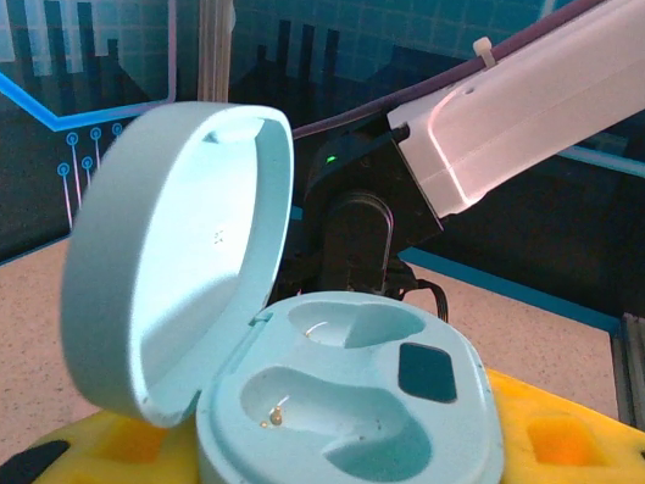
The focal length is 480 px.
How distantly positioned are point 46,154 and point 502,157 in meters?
0.599

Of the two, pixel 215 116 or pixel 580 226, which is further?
pixel 580 226

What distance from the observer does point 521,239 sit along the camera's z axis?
692 mm

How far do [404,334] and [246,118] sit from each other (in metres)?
0.047

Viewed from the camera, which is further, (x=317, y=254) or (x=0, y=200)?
(x=0, y=200)

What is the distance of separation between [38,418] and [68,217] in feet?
1.154

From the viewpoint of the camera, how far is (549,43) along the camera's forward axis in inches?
8.44

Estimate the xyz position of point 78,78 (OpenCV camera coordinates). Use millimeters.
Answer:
(-319, -214, 624)

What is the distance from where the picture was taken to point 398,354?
2.84 inches

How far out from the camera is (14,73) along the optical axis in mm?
553

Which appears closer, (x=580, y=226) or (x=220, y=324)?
(x=220, y=324)

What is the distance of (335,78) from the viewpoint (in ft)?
2.406

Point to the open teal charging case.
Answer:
[345,400]

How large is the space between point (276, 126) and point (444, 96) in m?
0.174

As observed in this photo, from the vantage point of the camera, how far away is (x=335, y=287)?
0.244m

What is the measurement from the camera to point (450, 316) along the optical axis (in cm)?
61.0

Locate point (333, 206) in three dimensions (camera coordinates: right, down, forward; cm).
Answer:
(0.6, -1.7, 23.3)

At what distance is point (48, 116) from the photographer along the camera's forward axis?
606 mm
